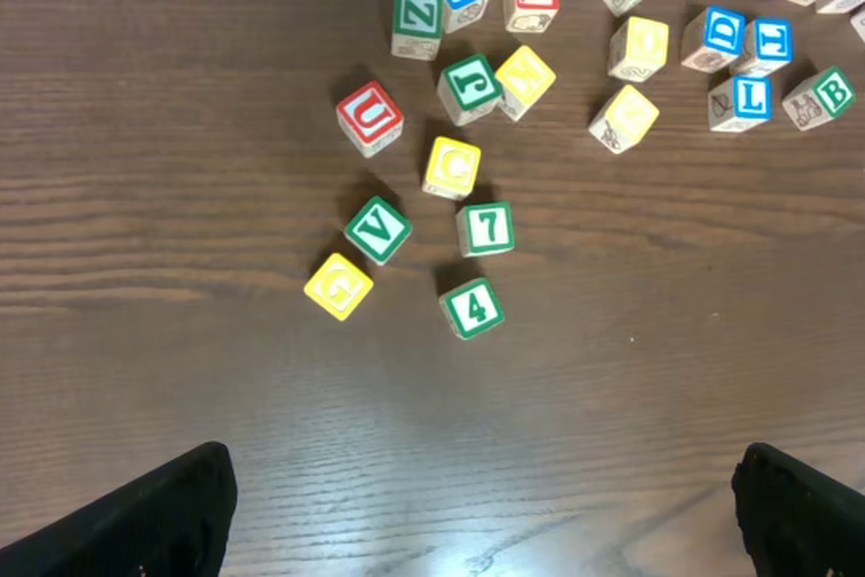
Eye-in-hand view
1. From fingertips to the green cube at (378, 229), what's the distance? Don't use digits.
twenty-four centimetres
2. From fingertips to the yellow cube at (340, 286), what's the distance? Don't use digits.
twenty-three centimetres
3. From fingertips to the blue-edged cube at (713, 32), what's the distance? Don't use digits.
thirty-eight centimetres
